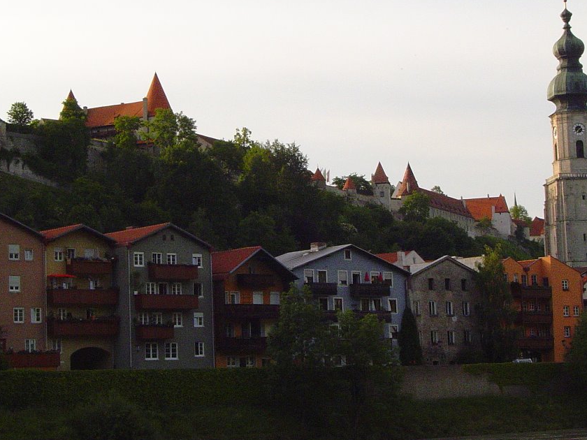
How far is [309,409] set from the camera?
75.0 meters

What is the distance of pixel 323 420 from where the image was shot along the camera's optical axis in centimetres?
7492

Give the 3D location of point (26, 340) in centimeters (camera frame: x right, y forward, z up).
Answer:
(-1635, 7908, -737)

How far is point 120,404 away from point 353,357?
1536 cm

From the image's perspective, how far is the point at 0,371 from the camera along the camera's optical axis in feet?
225

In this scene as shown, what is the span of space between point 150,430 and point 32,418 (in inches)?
242

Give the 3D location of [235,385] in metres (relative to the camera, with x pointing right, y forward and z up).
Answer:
(-3.41, 76.60, -9.77)

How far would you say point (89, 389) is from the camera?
70.7m

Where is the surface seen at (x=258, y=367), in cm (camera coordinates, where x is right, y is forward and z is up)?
(-210, 7866, -898)

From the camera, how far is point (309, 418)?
7510cm

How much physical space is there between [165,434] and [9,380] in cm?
877

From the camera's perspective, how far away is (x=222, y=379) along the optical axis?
7628cm

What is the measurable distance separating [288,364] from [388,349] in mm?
6463

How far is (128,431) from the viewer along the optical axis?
67128 mm

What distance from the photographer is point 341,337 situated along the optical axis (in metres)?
78.4

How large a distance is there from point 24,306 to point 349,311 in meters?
20.0

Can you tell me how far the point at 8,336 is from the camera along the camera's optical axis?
78.4 metres

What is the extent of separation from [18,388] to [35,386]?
0.90 meters
